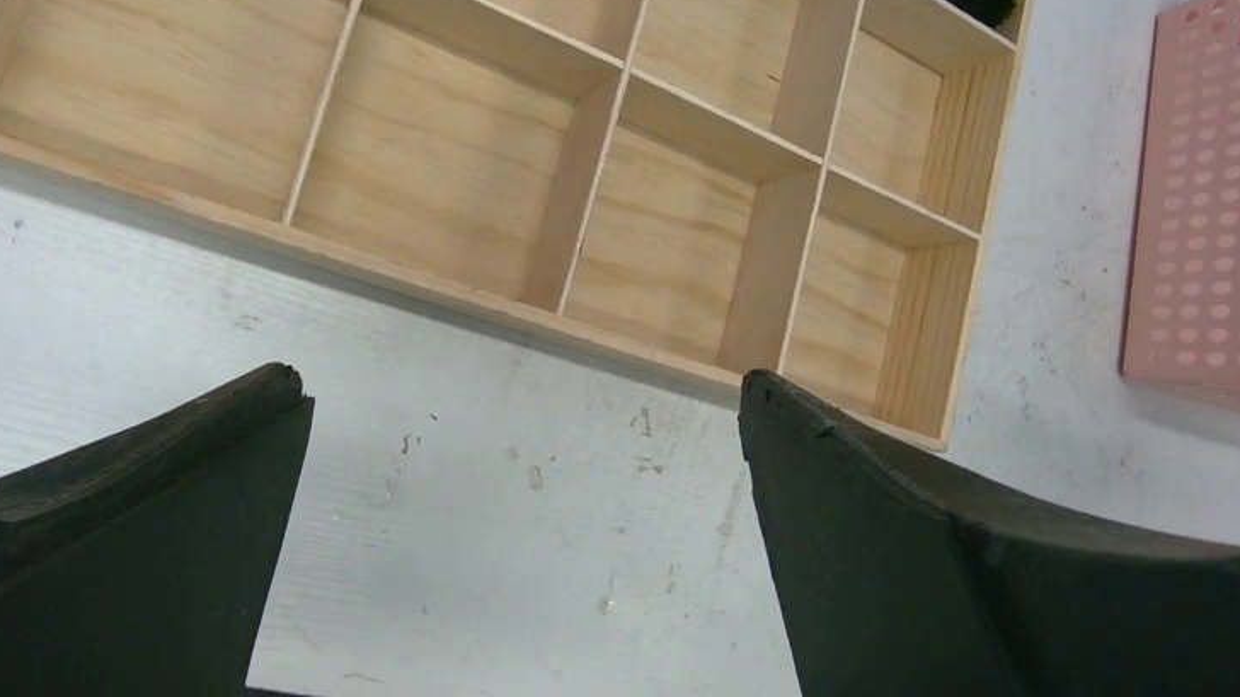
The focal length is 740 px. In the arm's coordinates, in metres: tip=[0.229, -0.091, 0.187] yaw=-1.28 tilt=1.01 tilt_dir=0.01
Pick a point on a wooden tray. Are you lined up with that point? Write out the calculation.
Wooden tray: pixel (591, 104)
Spot straight below the gripper: (371, 362)
Error right in the image ≈ 0.089 m
Error up in the image ≈ 0.114 m
Image right, in the arm's axes = (cos(yaw), sin(yaw)) = (cos(-1.28), sin(-1.28)) = (0.287, -0.958)
Image up, in the arm's axes = (-sin(yaw), cos(yaw)) = (0.958, 0.287)
Move = error right × image right + error up × image up = 0.089 × (0.287, -0.958) + 0.114 × (0.958, 0.287) = (0.135, -0.053) m
New position = tip + move = (0.229, -0.091) + (0.135, -0.053) = (0.364, -0.144) m
Distance to move = √(0.135² + (-0.053)²) = 0.145 m
Lined up (within 0.02 m)? 0.145 ≥ 0.02, so no
